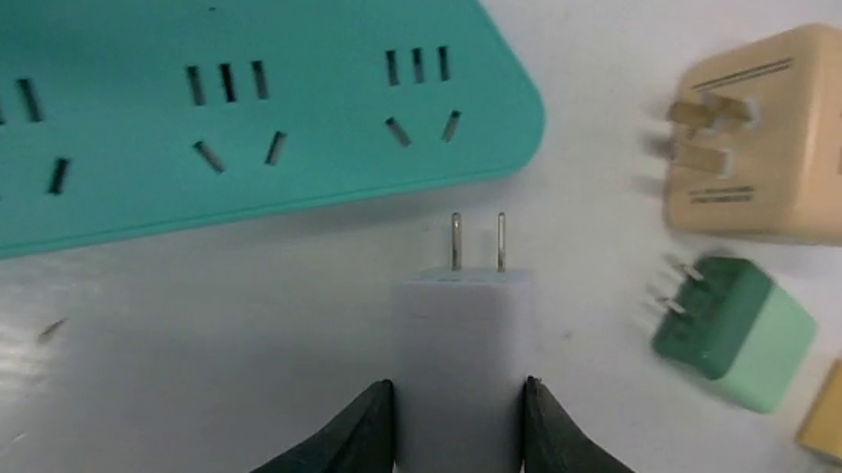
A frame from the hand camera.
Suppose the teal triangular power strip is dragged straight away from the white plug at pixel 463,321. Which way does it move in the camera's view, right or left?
left
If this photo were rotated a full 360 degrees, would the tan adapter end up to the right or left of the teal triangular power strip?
right
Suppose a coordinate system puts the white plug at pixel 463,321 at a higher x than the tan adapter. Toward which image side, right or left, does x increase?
left
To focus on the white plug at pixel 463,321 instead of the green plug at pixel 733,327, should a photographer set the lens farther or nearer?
nearer
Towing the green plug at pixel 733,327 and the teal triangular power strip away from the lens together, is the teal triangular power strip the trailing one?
yes
